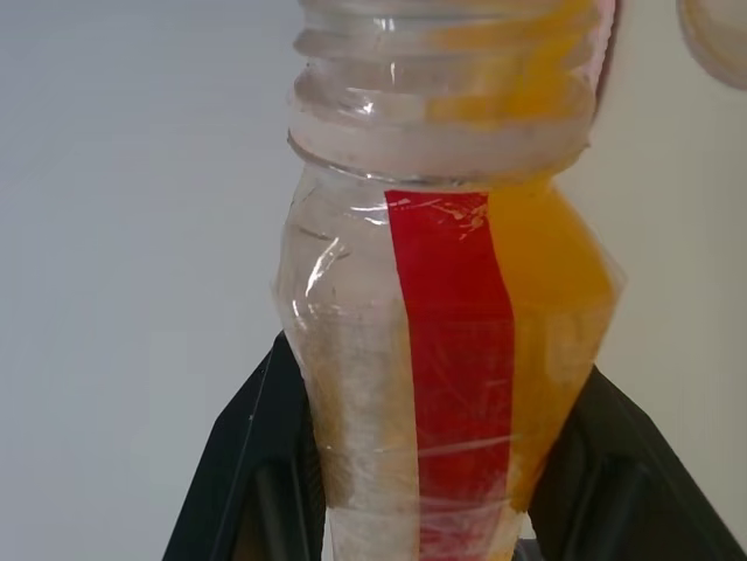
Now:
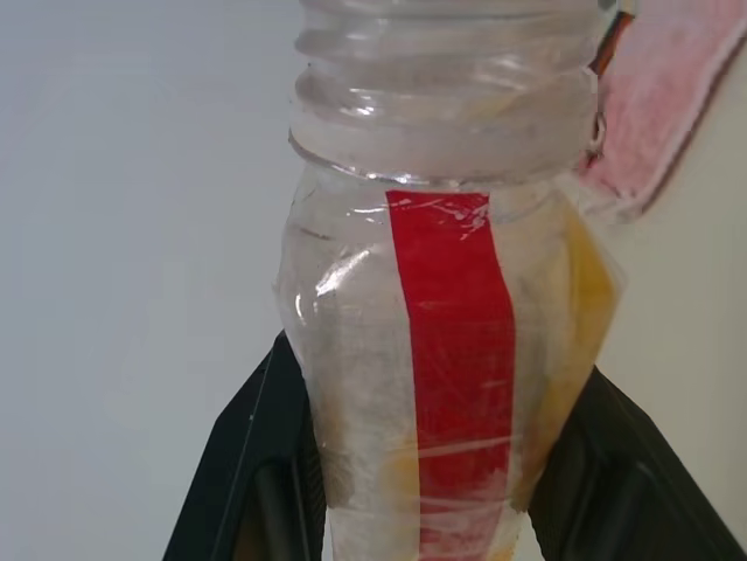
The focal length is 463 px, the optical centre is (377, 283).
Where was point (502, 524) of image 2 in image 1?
on the gripper
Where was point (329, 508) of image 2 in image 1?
on the gripper
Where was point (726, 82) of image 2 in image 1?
out of view
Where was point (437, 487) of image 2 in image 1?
on the gripper
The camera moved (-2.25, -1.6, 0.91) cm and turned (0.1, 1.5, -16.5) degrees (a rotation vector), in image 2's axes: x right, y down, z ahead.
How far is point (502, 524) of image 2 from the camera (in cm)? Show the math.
In image 1: it moves with the camera, so can't triangulate
Estimated depth ≈ 7.3 cm
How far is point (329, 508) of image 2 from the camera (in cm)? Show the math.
In image 1: it moves with the camera, so can't triangulate
Estimated depth ≈ 7.5 cm
